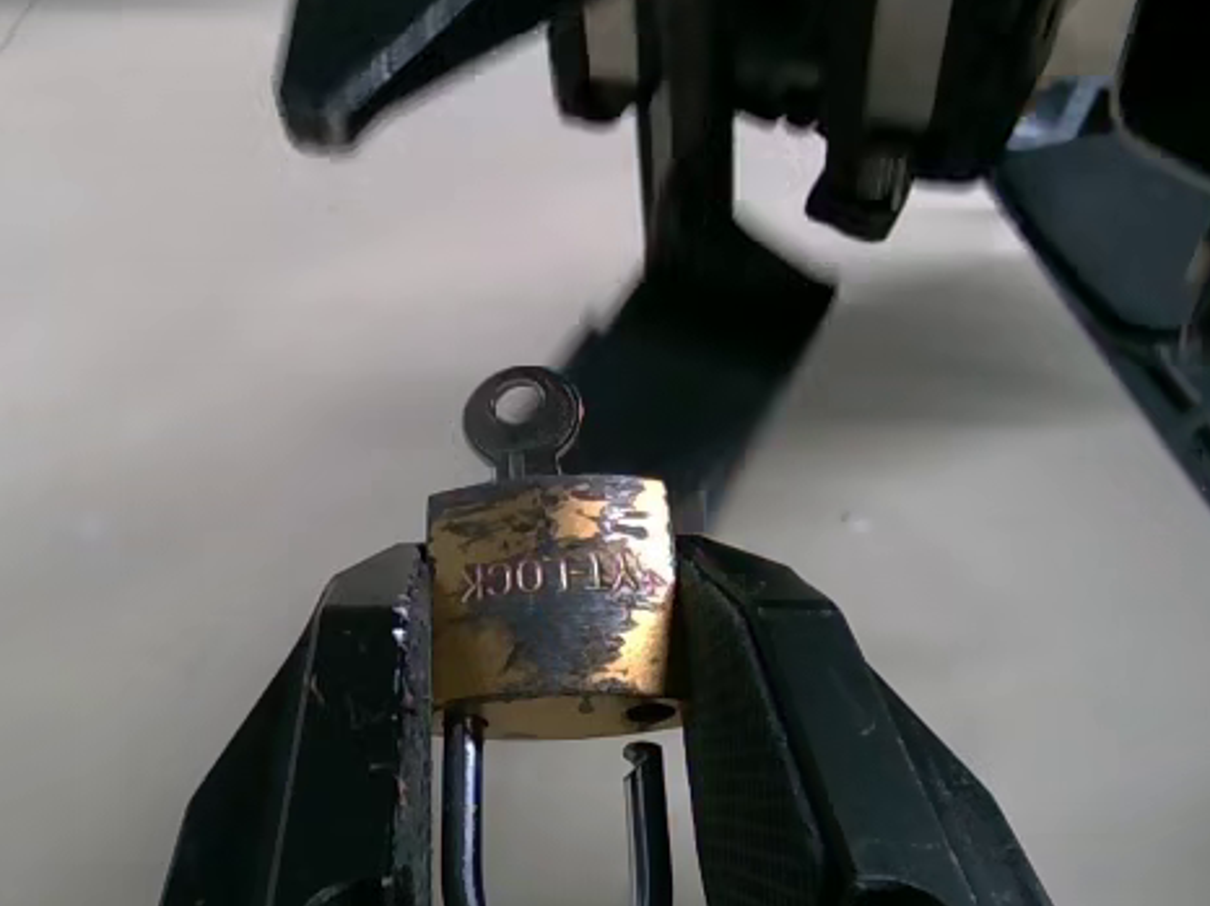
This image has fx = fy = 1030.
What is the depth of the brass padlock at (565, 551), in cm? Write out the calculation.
Physical size ≈ 2.3 cm
Opposite edges: (429, 554), (673, 550)
Size in the image = √((673 - 429)² + (554 - 550)²) = 244 px
Distance = focal length × physical size / size in the image = 1030 × 2.3 / 244 = 9.7 cm
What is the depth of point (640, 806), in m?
0.093
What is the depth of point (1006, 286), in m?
0.331
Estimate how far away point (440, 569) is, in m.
0.096
